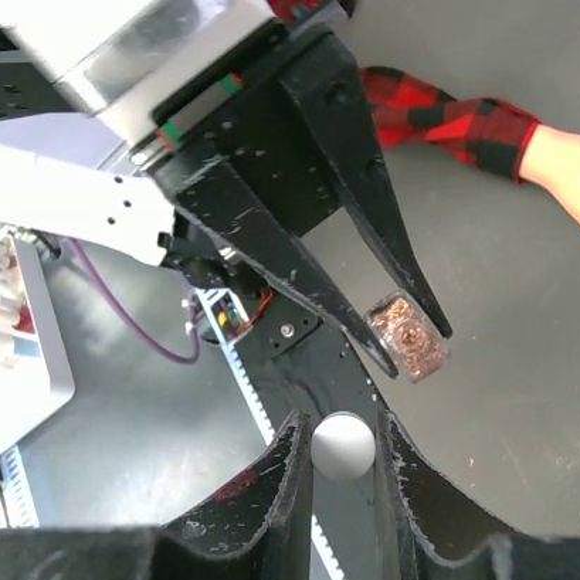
How wide should I open the fingers to get around the bottle? [centimetres] Answer: Around 1.9 cm across.
What is the longest dimension of the bottle? [centimetres] Answer: Somewhere around 3.4 cm.
please estimate depth for the bottle
[centimetres] Answer: About 20.9 cm.
How far from the bottle @ x=407, y=336 is the small white round cap @ x=343, y=444? [centimetres] Answer: Around 8.8 cm.
